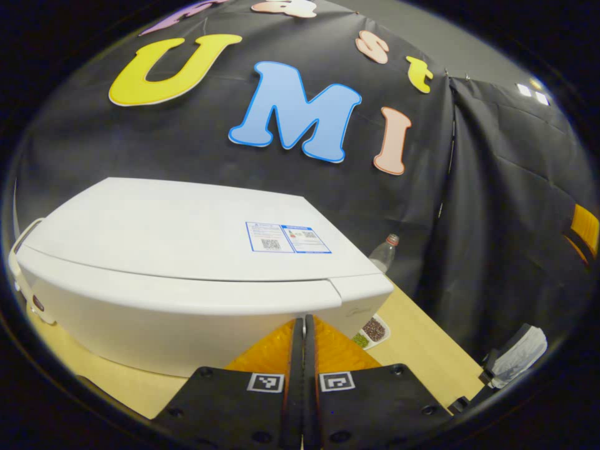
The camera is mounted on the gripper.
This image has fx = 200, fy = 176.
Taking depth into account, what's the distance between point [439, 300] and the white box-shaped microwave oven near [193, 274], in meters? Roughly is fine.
Straight-line distance, point [439, 300] to the white box-shaped microwave oven near [193, 274]: 1.06 m.
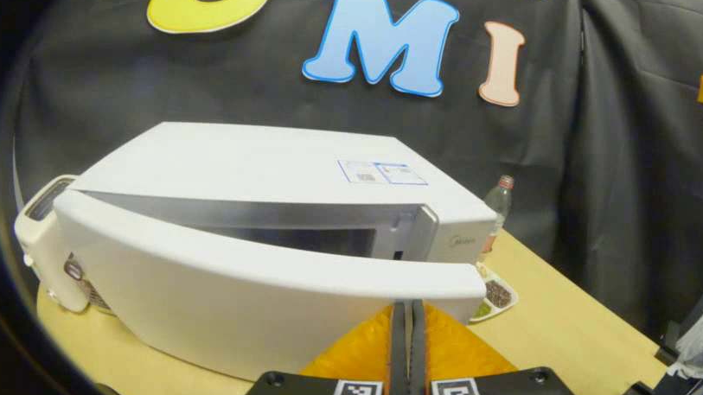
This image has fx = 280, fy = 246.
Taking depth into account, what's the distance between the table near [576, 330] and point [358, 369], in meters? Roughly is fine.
Straight-line distance, the table near [576, 330] to point [358, 369]: 0.58 m.
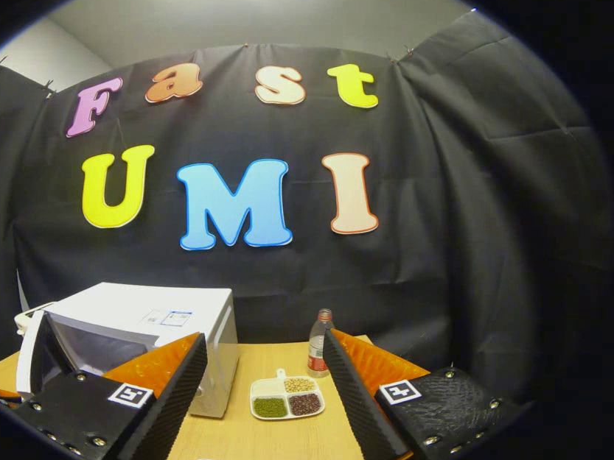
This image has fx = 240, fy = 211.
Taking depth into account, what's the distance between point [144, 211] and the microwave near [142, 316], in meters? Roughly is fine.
Straight-line distance, point [144, 211] to the microwave near [142, 316]: 0.43 m.
